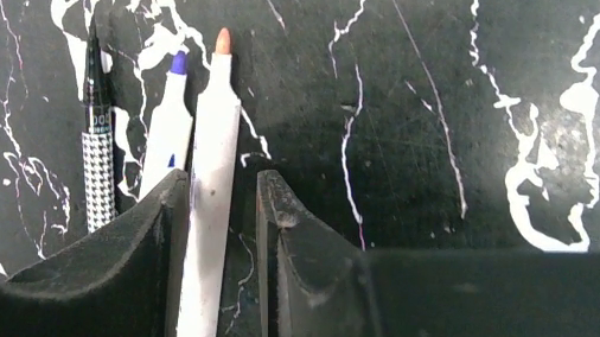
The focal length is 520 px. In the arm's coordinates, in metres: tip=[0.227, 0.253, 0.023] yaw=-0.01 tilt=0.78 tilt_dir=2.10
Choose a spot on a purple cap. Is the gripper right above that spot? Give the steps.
Purple cap: pixel (178, 68)
Going straight down, the gripper lands at: (229, 176)
Gap right in the picture ≈ -0.014 m
Gap up in the picture ≈ 0.033 m
Picture right, in the arm's axes = (cos(yaw), sin(yaw)) = (cos(-0.01), sin(-0.01)) = (1.000, -0.010)
Picture up, in the arm's axes = (-sin(yaw), cos(yaw)) = (0.010, 1.000)
Move = gap right × picture right + gap up × picture up = -0.014 × (1.000, -0.010) + 0.033 × (0.010, 1.000) = (-0.014, 0.033) m
Target = tip + move = (0.227, 0.253) + (-0.014, 0.033) = (0.213, 0.286) m
Length of the move = √((-0.014)² + 0.033²) = 0.036 m
Lined up (within 0.02 m)? 0.036 ≥ 0.02, so no
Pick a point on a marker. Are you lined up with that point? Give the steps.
Marker: pixel (214, 160)
Going straight down, the gripper lands at: (229, 176)
Gap right in the picture ≈ -0.005 m
Gap up in the picture ≈ 0.005 m
Picture right, in the arm's axes = (cos(yaw), sin(yaw)) = (cos(-0.01), sin(-0.01)) = (1.000, -0.010)
Picture up, in the arm's axes = (-sin(yaw), cos(yaw)) = (0.010, 1.000)
Move = gap right × picture right + gap up × picture up = -0.005 × (1.000, -0.010) + 0.005 × (0.010, 1.000) = (-0.005, 0.005) m
Target = tip + move = (0.227, 0.253) + (-0.005, 0.005) = (0.222, 0.258) m
Length of the move = √((-0.005)² + 0.005²) = 0.007 m
Lined up (within 0.02 m)? 0.007 < 0.02, so yes
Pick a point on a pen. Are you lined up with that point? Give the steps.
Pen: pixel (171, 121)
Going straight down, the gripper lands at: (229, 176)
Gap right in the picture ≈ -0.019 m
Gap up in the picture ≈ 0.016 m
Picture right, in the arm's axes = (cos(yaw), sin(yaw)) = (cos(-0.01), sin(-0.01)) = (1.000, -0.010)
Picture up, in the arm's axes = (-sin(yaw), cos(yaw)) = (0.010, 1.000)
Move = gap right × picture right + gap up × picture up = -0.019 × (1.000, -0.010) + 0.016 × (0.010, 1.000) = (-0.019, 0.016) m
Target = tip + move = (0.227, 0.253) + (-0.019, 0.016) = (0.208, 0.269) m
Length of the move = √((-0.019)² + 0.016²) = 0.025 m
Lined up (within 0.02 m)? 0.025 ≥ 0.02, so no
